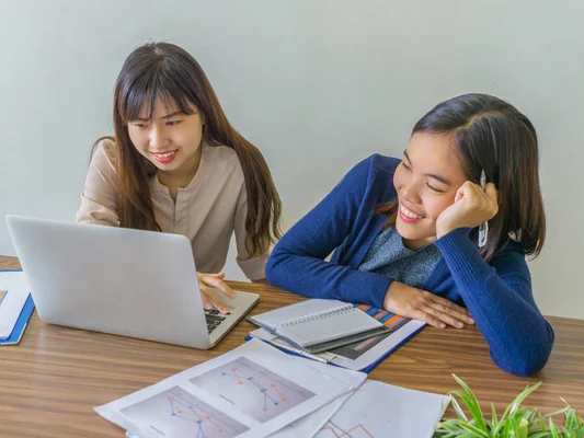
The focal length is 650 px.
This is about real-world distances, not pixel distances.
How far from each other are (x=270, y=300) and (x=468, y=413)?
1.66 ft

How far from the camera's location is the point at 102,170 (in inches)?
64.3

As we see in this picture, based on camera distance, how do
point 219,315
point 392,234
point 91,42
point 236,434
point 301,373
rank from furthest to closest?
1. point 91,42
2. point 392,234
3. point 219,315
4. point 301,373
5. point 236,434

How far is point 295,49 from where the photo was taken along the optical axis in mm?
1933

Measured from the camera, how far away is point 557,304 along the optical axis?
2034mm

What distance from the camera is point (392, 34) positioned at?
1.87m

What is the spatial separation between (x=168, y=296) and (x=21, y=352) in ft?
0.86

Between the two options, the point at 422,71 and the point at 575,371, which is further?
the point at 422,71

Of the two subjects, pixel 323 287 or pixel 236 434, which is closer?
pixel 236 434

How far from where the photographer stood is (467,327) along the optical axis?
126 cm

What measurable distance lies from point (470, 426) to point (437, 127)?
683mm

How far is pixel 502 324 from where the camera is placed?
1.13 meters

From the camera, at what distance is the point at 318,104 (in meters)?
1.97

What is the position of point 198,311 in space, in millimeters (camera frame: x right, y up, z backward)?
(-151, -150, -1064)

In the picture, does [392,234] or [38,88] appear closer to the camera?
[392,234]

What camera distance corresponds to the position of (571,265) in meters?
1.99

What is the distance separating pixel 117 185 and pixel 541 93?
118 centimetres

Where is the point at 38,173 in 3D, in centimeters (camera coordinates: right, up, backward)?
(-85, 15, -220)

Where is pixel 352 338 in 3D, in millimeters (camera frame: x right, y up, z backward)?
(106, -211, -1151)

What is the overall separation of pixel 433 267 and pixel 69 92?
133 cm

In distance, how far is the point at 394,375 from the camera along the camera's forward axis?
41.2 inches

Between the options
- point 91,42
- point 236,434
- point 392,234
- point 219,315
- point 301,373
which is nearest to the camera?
point 236,434

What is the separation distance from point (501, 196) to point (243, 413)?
68 centimetres
